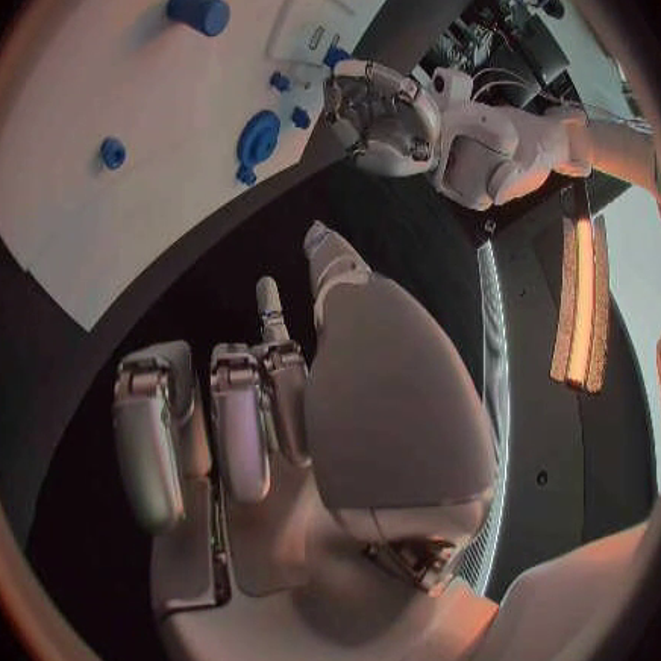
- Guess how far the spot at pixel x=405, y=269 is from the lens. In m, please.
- 1.103 meters
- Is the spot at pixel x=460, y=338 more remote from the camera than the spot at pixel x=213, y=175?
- yes
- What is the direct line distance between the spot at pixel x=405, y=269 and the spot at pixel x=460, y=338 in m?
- 0.606 meters
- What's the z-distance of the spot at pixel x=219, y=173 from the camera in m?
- 0.184 meters
